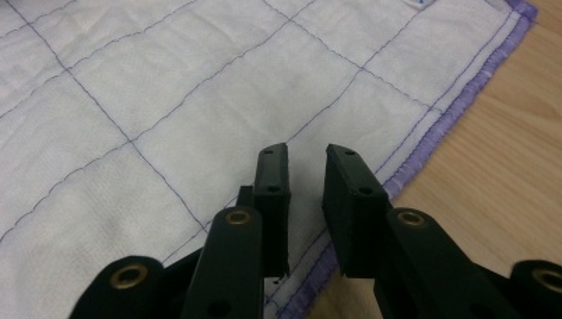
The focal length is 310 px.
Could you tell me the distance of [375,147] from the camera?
0.125 m

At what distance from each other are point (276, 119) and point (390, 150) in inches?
1.93

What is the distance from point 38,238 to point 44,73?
0.077 meters

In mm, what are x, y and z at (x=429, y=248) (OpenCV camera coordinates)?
(29, 17, 60)

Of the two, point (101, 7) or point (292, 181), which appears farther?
point (101, 7)

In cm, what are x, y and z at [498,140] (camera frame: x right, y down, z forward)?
(9.3, -0.8, 13.0)

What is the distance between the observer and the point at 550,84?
145mm

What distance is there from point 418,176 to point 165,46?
12.8 centimetres

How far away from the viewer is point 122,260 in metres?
0.061

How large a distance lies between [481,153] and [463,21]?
8.0 centimetres

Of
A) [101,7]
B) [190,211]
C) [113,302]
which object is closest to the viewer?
[113,302]

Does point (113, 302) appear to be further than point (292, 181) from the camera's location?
No

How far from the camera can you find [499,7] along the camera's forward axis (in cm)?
16.8

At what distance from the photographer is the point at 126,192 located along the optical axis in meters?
0.113

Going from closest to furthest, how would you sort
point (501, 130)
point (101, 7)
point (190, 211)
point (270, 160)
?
point (270, 160) → point (190, 211) → point (501, 130) → point (101, 7)

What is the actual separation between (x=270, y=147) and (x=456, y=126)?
88mm

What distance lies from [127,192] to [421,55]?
0.146m

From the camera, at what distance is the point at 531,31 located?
160 mm

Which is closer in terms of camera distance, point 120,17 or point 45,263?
point 45,263

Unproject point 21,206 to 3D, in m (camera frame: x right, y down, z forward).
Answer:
(-0.094, 0.017, 0.108)

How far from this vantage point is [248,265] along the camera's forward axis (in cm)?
5.5

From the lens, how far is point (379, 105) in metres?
0.135

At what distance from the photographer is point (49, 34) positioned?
14.5cm
